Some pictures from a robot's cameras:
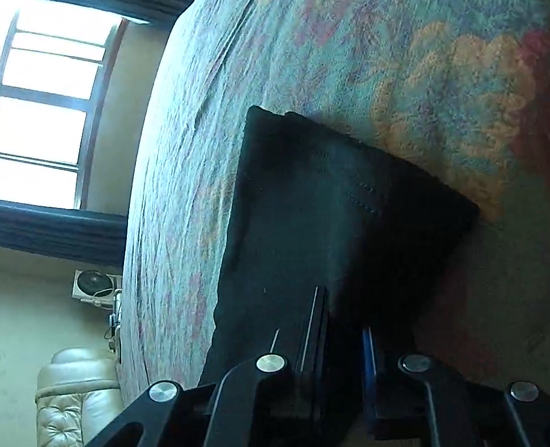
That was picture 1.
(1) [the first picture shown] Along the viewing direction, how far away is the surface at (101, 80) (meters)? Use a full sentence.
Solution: Judging by eye, the surface at (101, 80) is 2.83 meters from the camera.
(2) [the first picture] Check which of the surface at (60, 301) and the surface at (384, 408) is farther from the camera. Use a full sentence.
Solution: Depth comparison of the surface at (60, 301) and the surface at (384, 408): the farther is the surface at (60, 301).
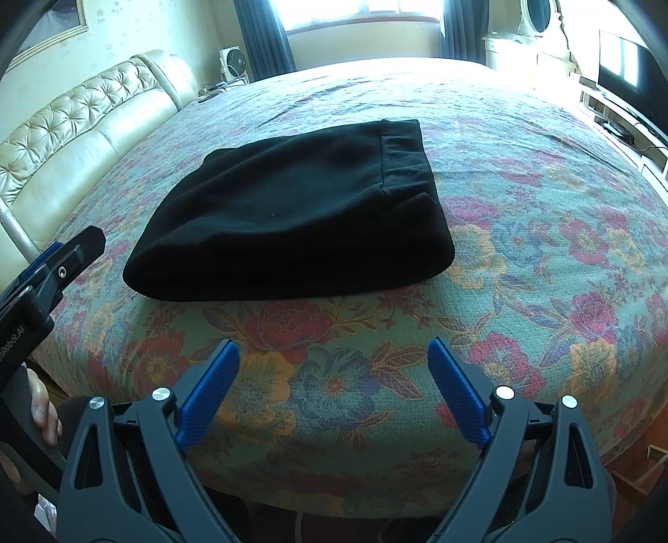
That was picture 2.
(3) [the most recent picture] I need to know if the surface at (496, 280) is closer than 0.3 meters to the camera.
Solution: Yes.
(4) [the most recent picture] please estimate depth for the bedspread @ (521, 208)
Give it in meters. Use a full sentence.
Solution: Relative to the camera, the bedspread @ (521, 208) sits at a depth of 0.23 meters.
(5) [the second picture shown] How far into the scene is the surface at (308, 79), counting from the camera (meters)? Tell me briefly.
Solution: The surface at (308, 79) sits 0.90 meters from the camera.
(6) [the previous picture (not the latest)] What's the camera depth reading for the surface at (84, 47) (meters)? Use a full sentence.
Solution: The camera's distance to the surface at (84, 47) comes out to 2.71 meters.
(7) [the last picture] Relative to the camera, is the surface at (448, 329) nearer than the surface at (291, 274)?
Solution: Yes.
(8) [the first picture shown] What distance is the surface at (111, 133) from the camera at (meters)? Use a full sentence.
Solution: The surface at (111, 133) lies at roughly 3.04 meters from the camera.
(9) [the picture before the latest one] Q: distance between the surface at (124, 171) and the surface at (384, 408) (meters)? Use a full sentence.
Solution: The distance of the surface at (124, 171) from the surface at (384, 408) is about 3.52 meters.
